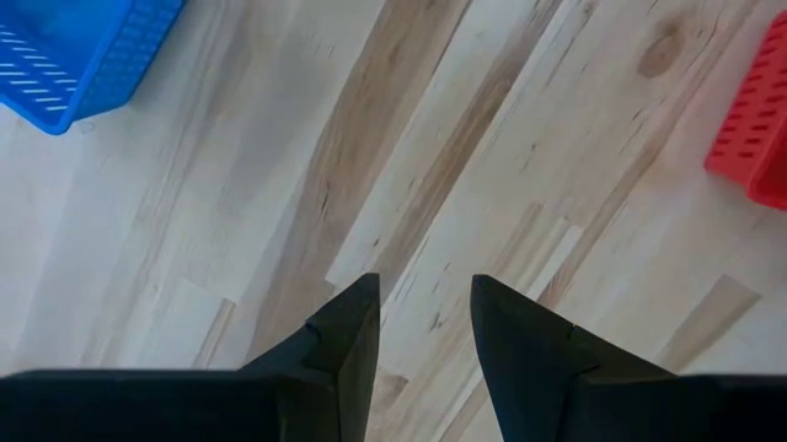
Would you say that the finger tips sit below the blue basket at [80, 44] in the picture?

Yes.

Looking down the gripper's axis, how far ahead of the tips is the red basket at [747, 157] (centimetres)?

Roughly 11.8 centimetres.

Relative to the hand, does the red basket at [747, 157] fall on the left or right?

Right.

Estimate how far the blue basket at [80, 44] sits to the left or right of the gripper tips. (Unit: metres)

It comes to 0.203 metres left.

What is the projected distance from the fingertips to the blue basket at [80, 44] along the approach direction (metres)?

0.166 metres.

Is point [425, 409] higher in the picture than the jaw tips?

No.

